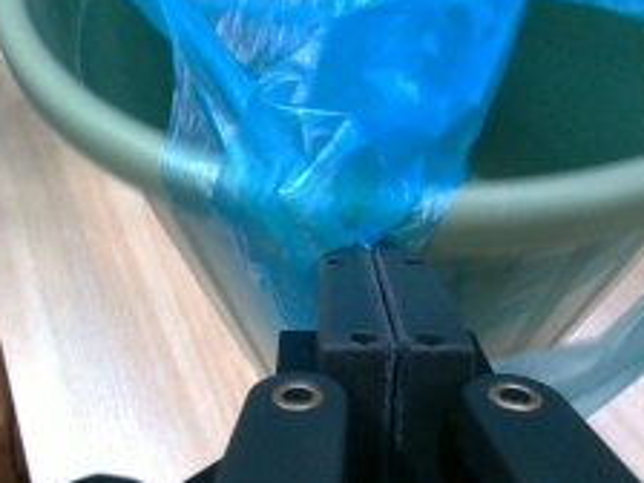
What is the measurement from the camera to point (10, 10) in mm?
141

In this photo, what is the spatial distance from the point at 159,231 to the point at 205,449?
0.13 meters

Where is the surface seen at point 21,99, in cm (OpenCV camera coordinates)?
(-20.5, -9.7, 42.4)

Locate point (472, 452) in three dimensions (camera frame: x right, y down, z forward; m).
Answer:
(0.017, 0.024, 0.070)

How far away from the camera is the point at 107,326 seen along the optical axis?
0.32m

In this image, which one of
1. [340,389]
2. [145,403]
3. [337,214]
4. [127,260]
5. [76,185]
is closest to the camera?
[340,389]

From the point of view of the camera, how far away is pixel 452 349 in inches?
3.07

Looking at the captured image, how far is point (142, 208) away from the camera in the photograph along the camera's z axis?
14.28 inches

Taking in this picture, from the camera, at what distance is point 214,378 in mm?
299

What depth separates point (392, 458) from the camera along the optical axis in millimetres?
82

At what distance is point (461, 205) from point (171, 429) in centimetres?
22.5

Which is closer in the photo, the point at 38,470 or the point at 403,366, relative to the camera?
the point at 403,366

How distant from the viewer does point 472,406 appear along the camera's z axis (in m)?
0.07

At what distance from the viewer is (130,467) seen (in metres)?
0.28

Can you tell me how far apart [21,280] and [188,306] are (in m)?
0.10

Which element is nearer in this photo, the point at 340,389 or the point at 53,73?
the point at 340,389

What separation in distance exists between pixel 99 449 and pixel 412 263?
0.23m
